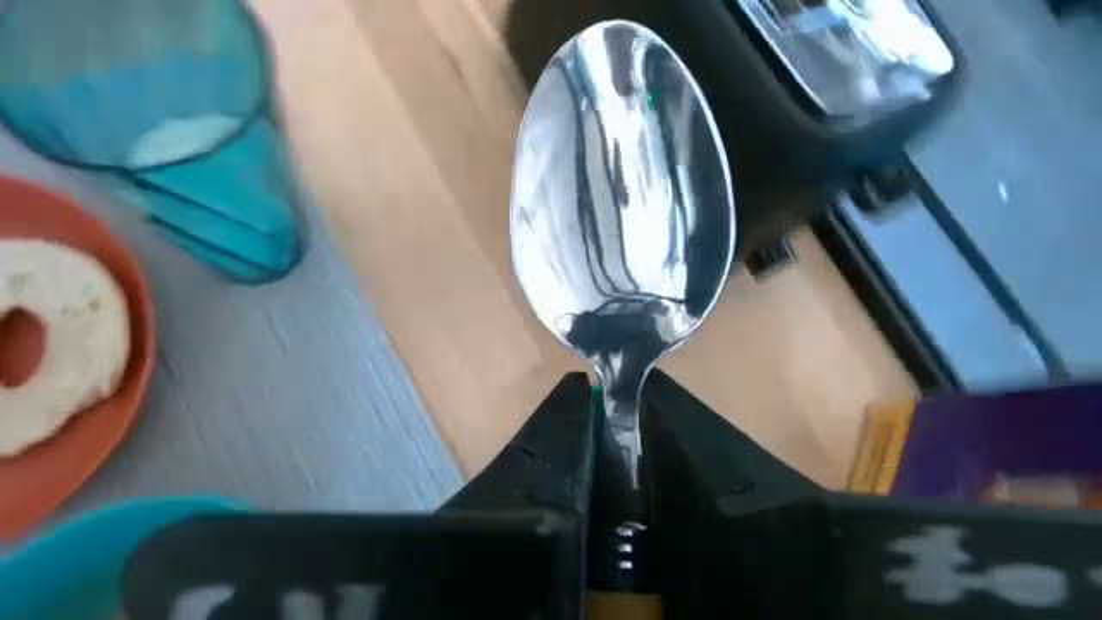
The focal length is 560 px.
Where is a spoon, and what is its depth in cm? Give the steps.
Pixel: (622, 216)
Edge pixels: (532, 306), (711, 306)
Size in the image = 711 - 532 = 179 px
Actual size ~ 3.3 cm
Depth = focal length * actual size / size in the image = 560 * 3.3 / 179 = 10.3 cm
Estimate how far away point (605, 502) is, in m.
0.09
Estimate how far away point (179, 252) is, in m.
0.33
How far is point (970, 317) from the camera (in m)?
0.44
